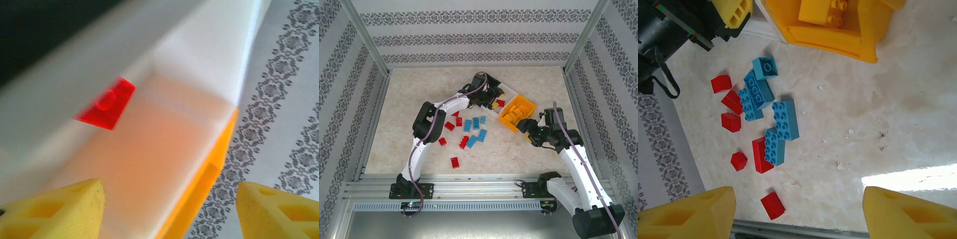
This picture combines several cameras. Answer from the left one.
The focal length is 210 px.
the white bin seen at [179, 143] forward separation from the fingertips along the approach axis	5.4 cm
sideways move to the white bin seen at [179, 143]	0.6 cm right
